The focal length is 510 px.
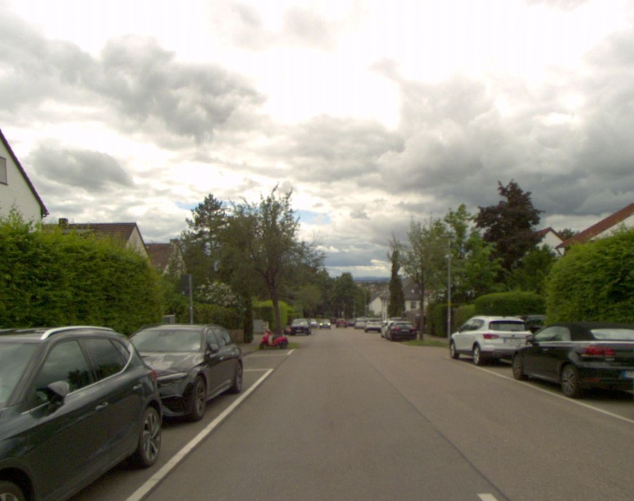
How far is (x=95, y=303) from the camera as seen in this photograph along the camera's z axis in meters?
11.6

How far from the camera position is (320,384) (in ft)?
40.6

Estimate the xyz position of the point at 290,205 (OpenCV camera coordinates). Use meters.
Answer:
(-1.59, -2.64, 32.36)

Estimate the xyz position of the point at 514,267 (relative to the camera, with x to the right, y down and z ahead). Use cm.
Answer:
(1797, 162, 4637)

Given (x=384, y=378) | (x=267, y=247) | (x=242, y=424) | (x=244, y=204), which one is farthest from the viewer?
(x=244, y=204)

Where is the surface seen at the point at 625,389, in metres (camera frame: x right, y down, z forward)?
(5.07, 2.27, 8.03)

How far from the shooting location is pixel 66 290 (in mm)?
10078

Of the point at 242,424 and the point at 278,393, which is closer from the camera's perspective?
the point at 242,424

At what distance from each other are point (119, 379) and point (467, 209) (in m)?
40.1

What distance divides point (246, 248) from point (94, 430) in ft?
87.8

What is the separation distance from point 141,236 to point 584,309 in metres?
44.5

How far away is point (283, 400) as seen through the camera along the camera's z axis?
10046mm

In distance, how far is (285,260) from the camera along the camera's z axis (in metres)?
28.1

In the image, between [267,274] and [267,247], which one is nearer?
[267,247]

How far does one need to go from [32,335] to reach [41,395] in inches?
189

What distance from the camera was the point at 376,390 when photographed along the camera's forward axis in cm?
1140

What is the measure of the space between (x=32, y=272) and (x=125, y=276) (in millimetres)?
4241

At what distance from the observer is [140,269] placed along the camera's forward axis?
14.4m

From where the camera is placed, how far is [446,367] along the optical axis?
639 inches

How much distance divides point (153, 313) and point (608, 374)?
40.8 feet

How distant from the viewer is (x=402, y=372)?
14944 mm

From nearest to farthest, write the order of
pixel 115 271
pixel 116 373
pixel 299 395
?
pixel 116 373, pixel 299 395, pixel 115 271

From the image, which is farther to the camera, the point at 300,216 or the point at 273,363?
the point at 300,216
